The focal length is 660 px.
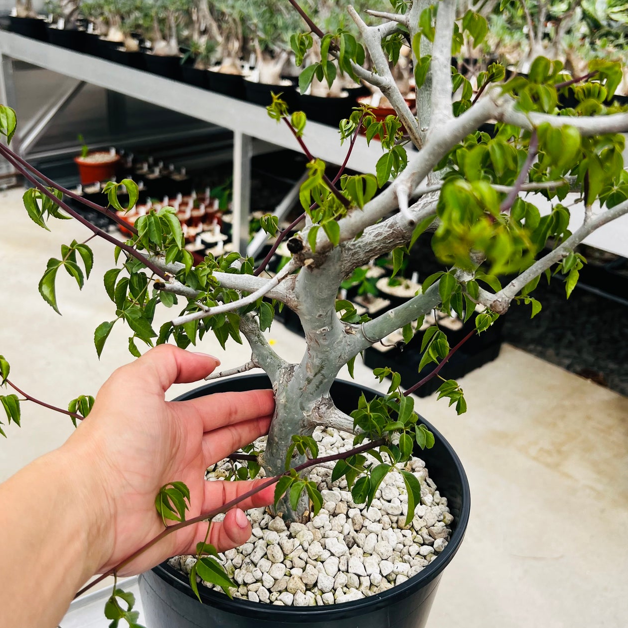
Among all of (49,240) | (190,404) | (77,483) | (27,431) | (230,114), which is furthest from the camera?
(49,240)

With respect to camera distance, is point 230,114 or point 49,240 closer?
point 230,114

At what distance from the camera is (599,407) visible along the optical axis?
2111 millimetres

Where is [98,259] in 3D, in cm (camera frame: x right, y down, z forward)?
(-91, -23, 280)

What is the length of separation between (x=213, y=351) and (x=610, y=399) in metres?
1.33

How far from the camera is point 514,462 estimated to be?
1.85m

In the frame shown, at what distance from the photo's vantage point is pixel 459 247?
1.33 feet

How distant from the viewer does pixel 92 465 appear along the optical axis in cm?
75

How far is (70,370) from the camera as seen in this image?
81.7 inches

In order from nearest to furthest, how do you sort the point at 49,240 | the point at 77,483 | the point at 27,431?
the point at 77,483 < the point at 27,431 < the point at 49,240

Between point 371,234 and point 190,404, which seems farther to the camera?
point 190,404

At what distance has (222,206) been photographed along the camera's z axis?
10.2 ft

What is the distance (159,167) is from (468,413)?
2094 mm

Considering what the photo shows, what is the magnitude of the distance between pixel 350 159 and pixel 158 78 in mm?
1014

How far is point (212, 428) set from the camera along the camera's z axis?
991mm

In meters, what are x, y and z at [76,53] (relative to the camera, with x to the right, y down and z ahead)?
(-1.05, -1.15, 2.89)

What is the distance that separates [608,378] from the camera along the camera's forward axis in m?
2.28

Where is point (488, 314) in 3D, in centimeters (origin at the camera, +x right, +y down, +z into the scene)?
(23, 0, 85)

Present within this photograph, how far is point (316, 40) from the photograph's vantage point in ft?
7.40

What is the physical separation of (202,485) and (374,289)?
1542mm

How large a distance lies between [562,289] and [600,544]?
1.50 meters

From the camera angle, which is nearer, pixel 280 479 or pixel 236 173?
pixel 280 479

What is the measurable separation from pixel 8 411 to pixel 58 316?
1631 millimetres
